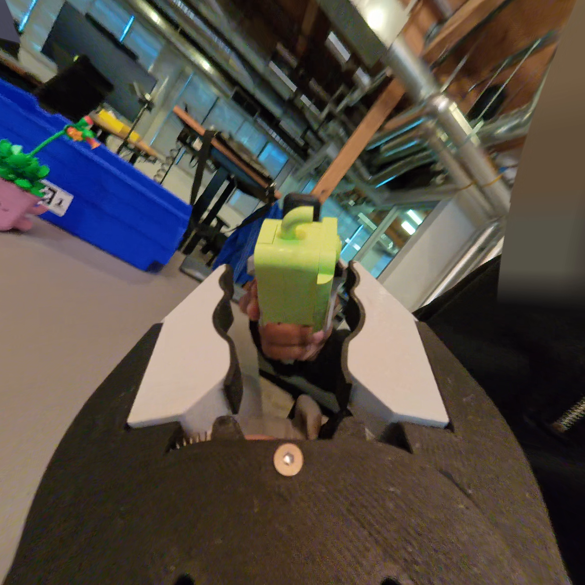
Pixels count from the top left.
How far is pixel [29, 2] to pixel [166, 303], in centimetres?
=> 754.8 cm
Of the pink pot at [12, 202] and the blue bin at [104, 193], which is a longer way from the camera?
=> the blue bin
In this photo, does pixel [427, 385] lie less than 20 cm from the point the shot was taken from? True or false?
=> true
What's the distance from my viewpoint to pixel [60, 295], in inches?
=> 8.7 in
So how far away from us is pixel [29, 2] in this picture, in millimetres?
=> 4146 mm
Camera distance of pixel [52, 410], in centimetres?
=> 14.3 cm
